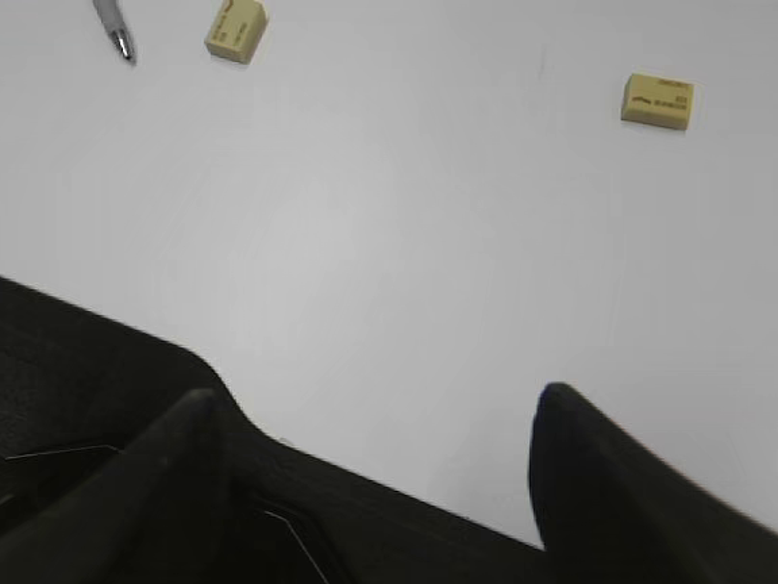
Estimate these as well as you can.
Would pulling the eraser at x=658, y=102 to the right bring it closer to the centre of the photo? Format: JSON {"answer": "no"}
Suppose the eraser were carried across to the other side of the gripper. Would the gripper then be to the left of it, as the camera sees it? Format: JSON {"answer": "no"}
